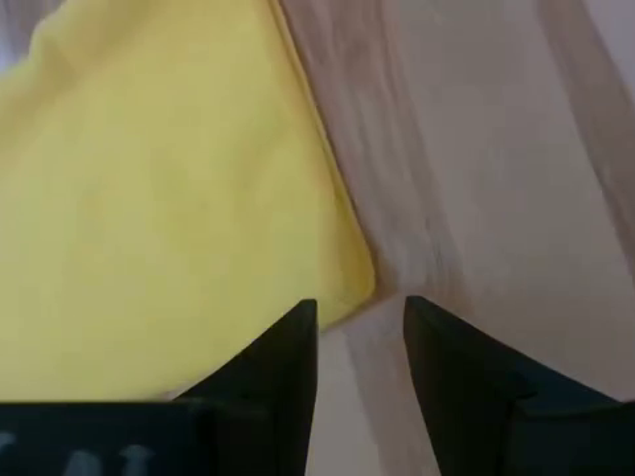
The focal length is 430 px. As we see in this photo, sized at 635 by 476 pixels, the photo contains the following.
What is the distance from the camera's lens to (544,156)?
0.427ft

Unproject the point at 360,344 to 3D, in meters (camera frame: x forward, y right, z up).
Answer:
(0.153, 0.015, -0.038)

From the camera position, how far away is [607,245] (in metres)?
0.122

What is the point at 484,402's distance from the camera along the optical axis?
6.4 cm

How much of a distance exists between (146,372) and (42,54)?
17.2 cm

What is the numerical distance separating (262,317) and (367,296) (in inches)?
1.70

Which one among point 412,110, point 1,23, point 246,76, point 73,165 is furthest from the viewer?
point 1,23

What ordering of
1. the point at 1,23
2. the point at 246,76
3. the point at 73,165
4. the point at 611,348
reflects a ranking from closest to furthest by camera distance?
the point at 611,348 < the point at 246,76 < the point at 73,165 < the point at 1,23

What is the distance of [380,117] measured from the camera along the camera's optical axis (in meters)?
0.153

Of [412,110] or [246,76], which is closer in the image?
[412,110]

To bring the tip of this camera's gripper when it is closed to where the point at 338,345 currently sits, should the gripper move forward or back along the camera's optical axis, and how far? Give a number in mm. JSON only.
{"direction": "forward", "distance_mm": 47}

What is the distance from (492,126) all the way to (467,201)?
2.5cm

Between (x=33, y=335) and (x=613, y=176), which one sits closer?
(x=613, y=176)

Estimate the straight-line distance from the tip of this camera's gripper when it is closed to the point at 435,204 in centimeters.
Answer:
5.5

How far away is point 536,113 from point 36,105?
242 millimetres

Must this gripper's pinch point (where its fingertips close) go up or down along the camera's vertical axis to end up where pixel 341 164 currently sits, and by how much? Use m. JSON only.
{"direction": "up", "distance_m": 0.047}

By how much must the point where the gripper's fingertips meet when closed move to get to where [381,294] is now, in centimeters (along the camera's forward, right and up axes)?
(4.1, 1.2, 0.0)

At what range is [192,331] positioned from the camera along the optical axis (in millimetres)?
182

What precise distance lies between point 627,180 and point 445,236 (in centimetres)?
5.3

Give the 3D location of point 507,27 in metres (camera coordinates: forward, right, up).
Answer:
(0.136, 0.061, 0.067)

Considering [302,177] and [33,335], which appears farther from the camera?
[33,335]

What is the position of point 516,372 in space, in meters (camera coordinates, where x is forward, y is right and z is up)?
(0.065, 0.031, -0.021)

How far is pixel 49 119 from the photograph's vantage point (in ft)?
0.740

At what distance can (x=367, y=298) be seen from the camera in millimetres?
152

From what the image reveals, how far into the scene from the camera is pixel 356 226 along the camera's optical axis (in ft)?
0.507

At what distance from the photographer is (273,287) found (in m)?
0.166

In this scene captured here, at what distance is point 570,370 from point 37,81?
0.897ft
